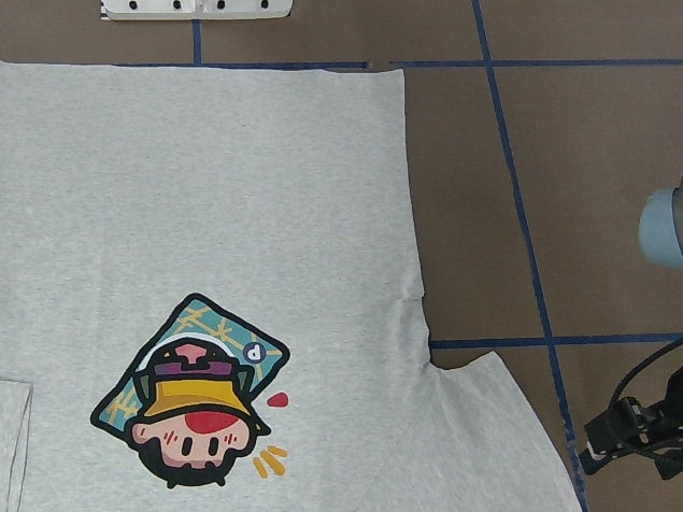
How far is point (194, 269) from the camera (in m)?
0.87
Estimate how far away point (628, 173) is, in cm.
96.2
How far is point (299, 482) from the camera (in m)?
0.78
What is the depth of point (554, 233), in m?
0.92
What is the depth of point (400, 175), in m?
0.94
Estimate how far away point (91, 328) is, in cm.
83.2
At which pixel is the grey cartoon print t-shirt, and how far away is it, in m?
(198, 386), 0.811 m
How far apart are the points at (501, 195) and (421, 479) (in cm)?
37.3
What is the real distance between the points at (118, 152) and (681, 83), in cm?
77.1
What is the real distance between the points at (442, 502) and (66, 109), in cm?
65.3
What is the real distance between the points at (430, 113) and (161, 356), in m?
0.48
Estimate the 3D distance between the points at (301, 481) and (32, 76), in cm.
61.3
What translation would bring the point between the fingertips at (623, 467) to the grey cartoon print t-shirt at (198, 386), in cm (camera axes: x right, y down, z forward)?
-42.6, -6.6, 7.6
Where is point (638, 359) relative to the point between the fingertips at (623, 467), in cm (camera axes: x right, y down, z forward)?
7.4, -9.0, 11.4
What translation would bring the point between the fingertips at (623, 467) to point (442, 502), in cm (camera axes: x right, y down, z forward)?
-16.9, 4.9, 4.0
